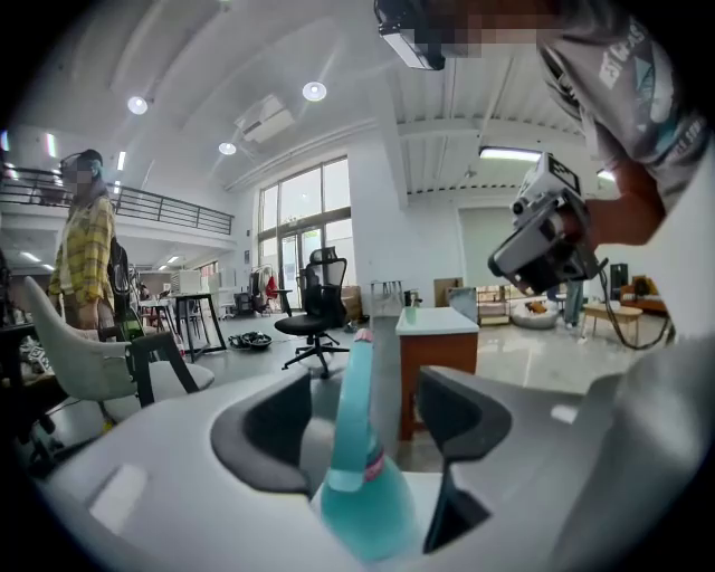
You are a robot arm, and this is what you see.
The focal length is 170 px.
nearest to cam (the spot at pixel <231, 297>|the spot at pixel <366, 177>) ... The spot at pixel <366, 177>
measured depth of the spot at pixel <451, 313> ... 1.10 meters
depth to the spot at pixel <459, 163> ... 2.28 meters
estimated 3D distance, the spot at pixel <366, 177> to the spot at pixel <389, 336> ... 3.74 meters
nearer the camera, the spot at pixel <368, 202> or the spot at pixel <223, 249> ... The spot at pixel <368, 202>
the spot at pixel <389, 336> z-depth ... 2.30 meters
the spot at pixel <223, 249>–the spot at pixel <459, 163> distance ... 7.24 meters
